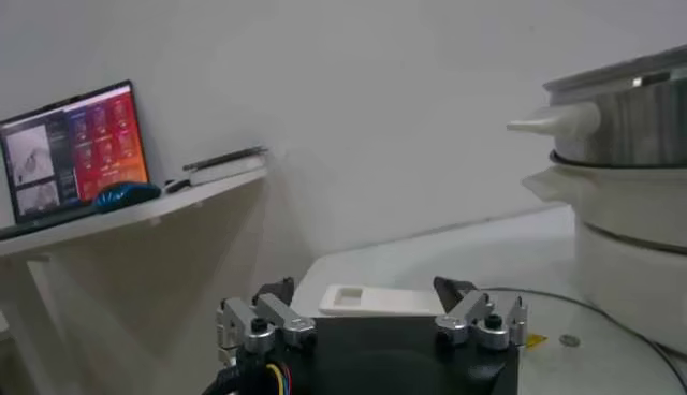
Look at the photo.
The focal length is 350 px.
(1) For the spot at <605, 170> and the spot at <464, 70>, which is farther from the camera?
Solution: spot at <464, 70>
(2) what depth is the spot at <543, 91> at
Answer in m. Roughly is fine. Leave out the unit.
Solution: 0.62
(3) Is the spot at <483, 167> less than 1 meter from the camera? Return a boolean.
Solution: True
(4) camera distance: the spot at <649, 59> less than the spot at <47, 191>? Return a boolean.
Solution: True
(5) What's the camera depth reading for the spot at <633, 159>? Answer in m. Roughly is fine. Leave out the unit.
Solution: 0.24
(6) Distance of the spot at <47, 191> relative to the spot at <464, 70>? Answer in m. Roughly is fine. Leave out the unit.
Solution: 0.91
